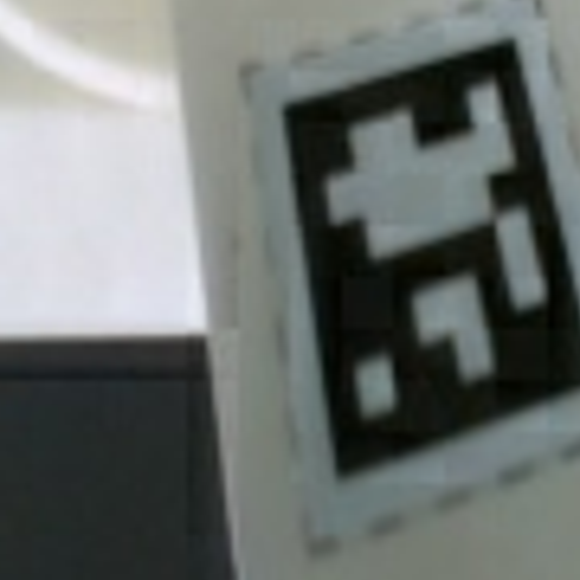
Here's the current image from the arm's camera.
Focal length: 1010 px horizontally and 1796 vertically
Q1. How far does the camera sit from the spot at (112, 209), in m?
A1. 0.147 meters

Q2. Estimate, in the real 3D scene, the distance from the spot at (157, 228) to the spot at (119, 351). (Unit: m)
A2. 0.043 meters

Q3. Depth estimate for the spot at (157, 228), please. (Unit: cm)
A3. 14.8 centimeters

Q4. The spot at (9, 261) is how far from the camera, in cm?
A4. 14.7 centimeters

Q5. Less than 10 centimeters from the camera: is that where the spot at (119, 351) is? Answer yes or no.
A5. no

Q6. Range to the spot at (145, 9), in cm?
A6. 15.4 centimeters

